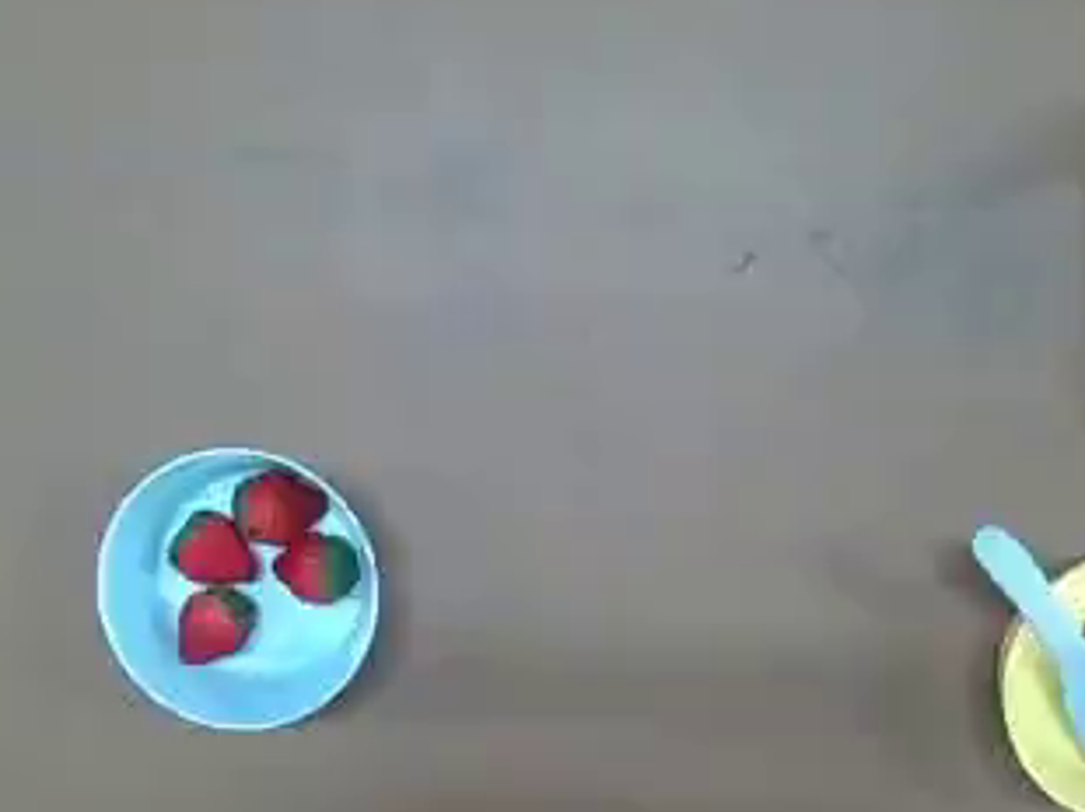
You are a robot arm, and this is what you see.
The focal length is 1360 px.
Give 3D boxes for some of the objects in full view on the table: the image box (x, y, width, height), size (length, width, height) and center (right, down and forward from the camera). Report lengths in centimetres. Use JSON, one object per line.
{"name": "blue bowl", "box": [98, 448, 284, 284], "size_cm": [12.0, 11.3, 3.9], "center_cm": [-13.1, 7.8, 59.0]}

